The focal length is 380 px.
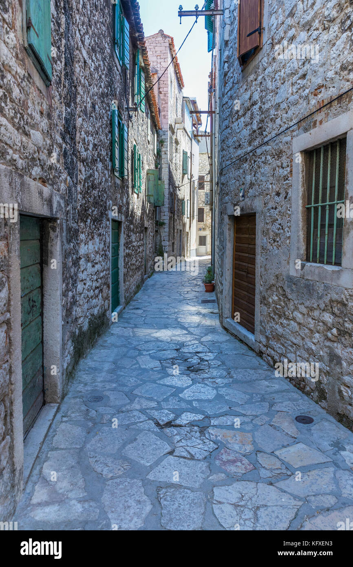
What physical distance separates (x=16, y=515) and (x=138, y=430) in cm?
123

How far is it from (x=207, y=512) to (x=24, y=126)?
9.20 ft

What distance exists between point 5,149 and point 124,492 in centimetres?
229

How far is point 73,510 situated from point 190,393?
2.00m

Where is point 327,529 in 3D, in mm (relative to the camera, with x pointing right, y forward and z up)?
(886, 2225, -1446)

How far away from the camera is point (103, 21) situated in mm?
6211

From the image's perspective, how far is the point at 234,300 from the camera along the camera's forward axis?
6805mm

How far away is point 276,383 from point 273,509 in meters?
2.17

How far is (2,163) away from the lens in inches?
84.7

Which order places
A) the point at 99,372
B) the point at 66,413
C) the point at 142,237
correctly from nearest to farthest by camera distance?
the point at 66,413
the point at 99,372
the point at 142,237

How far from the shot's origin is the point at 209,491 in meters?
2.56

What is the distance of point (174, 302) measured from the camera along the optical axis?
31.3 feet

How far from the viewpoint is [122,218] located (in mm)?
8359

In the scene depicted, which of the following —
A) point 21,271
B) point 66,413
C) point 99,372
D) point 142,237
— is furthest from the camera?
point 142,237

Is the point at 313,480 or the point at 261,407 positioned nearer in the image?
the point at 313,480

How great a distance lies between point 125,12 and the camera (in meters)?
8.45

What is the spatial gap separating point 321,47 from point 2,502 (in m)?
4.47

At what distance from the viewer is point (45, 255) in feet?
12.0

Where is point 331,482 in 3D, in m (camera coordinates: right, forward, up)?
(1.07, 2.63, -1.38)

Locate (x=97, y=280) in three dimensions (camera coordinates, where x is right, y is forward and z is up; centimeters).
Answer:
(-125, 597, 5)

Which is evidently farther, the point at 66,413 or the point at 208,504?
the point at 66,413

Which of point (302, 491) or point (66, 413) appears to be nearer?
point (302, 491)
